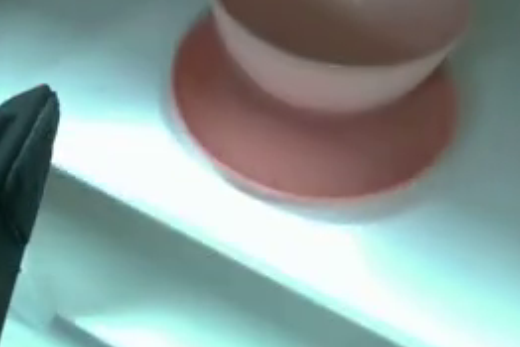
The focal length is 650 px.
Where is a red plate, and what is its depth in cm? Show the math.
Position in the image: (302, 155)
Edge pixels: (174, 92), (441, 150)
Size in pixels = √((441 − 174)² + (150 − 92)²) = 273 px
Actual size ≈ 14.2 cm
Depth = focal length × actual size ÷ size in pixels = 650 × 14.2 ÷ 273 = 33.8 cm
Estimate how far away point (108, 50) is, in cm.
37.6
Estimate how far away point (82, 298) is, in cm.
56.8
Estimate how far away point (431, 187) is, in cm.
32.7
